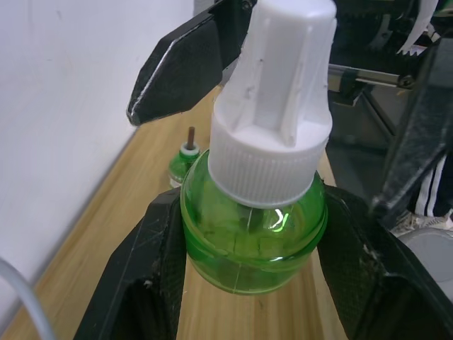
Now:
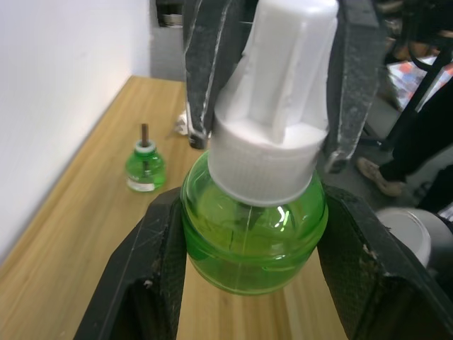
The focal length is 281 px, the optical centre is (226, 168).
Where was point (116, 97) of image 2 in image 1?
hidden
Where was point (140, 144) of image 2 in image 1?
[185, 147]
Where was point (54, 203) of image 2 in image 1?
[103, 196]
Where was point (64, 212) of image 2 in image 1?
[113, 205]
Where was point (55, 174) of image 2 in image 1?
[105, 169]
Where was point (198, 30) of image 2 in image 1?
moved
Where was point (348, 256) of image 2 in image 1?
on the gripper
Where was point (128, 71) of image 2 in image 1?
hidden
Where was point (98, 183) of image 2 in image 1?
[143, 180]
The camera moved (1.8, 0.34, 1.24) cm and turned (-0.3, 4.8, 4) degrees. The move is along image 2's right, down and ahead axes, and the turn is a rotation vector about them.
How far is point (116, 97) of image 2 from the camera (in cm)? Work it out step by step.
Match in image 1: hidden, so can't triangulate
Estimated depth ≈ 48.2 cm
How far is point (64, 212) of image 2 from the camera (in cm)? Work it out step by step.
Match in image 1: (113, 205)
Lens distortion: small
Without the rotation = (113, 205) rotated by (0.3, -4.8, -4) degrees = (88, 214)
Disparity in x = 88 − 64 = 24 px
Pixels from centre = 88 − 226 = -138 px
Depth = (focal length × move right − pixels from centre × move ahead) ÷ disparity = (281 × 1.8 − (-138) × 1.24) ÷ 24 = (505.8 − (-171.12)) ÷ 24 = 676.92 ÷ 24 = 28.2 cm
